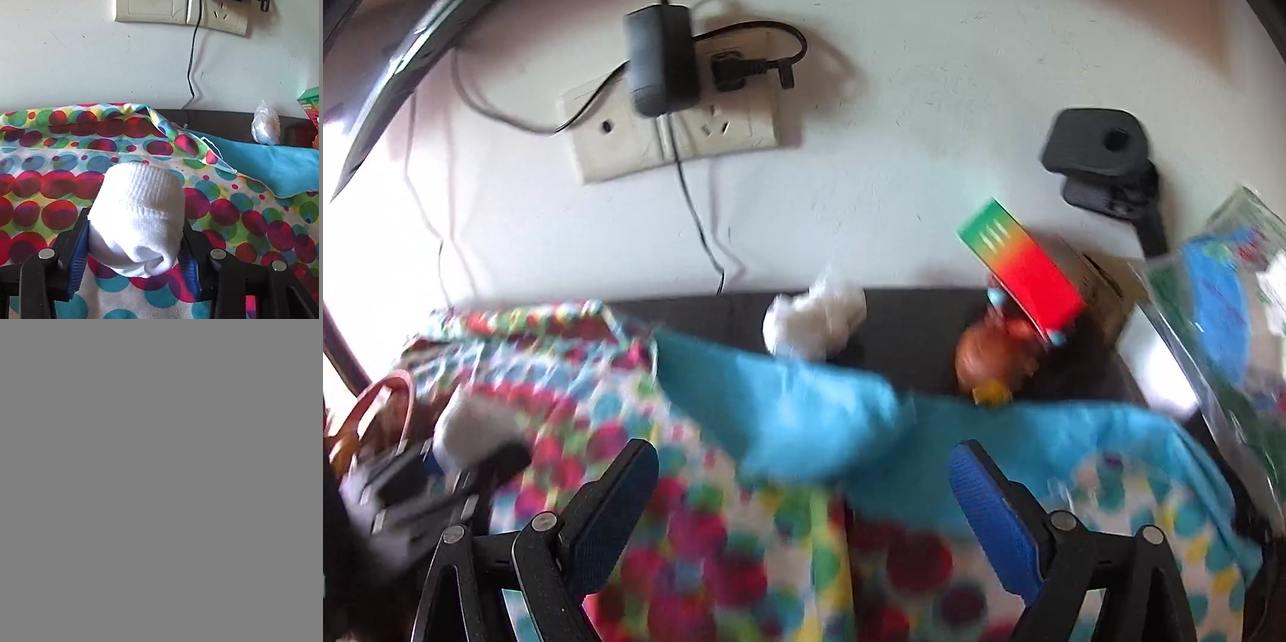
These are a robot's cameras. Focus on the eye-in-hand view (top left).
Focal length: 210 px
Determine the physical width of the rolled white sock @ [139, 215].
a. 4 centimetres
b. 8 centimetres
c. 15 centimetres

a

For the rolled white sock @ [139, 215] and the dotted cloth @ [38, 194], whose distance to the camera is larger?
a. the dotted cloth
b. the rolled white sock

a

